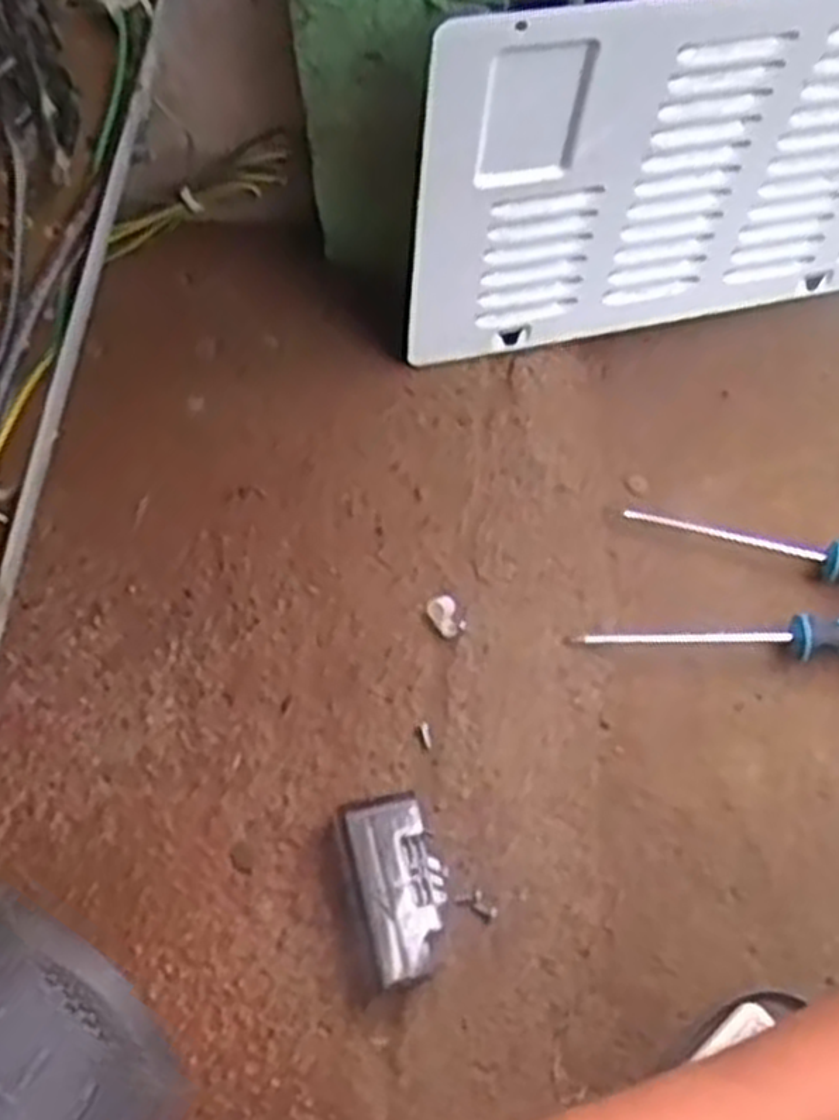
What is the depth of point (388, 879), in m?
0.610
